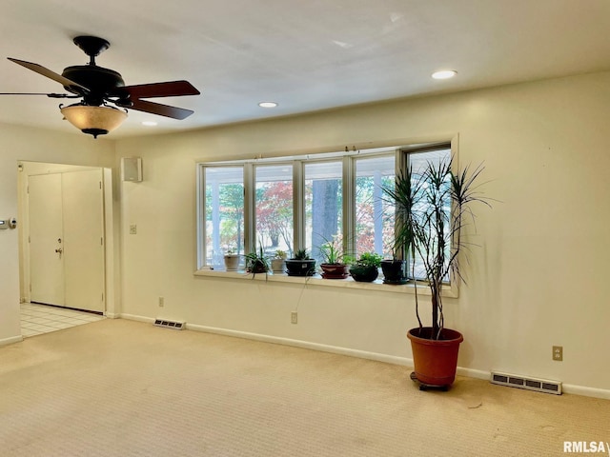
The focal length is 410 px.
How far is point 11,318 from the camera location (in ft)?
14.0

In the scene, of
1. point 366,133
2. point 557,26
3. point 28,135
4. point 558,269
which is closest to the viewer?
point 557,26

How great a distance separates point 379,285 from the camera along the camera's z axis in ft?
12.0

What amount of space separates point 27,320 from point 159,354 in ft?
8.52

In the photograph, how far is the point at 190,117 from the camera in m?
4.05

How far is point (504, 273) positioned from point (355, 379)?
56.0 inches

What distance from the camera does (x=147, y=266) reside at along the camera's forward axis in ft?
16.4

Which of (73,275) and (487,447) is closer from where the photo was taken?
(487,447)

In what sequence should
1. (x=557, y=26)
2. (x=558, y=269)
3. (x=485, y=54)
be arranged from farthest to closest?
(x=558, y=269), (x=485, y=54), (x=557, y=26)

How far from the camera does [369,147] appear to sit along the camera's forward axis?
145 inches

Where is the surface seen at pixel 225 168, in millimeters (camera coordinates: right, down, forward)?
(-925, -692, 4738)

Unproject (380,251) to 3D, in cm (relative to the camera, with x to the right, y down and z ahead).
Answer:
(74, 23, 396)

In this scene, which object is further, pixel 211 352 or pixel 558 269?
pixel 211 352

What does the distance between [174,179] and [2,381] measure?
8.28 ft

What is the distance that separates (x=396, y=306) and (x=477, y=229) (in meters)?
0.94

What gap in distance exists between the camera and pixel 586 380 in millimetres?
2914

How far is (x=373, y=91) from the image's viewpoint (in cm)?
327

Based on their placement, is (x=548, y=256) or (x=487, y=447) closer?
(x=487, y=447)

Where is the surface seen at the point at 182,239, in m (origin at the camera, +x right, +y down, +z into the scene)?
(-1.42, 0.13, 4.74)

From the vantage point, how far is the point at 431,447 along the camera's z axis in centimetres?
227

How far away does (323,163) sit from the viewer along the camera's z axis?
13.9ft

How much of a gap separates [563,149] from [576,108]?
300 millimetres

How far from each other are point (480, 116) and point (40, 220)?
6.09 metres
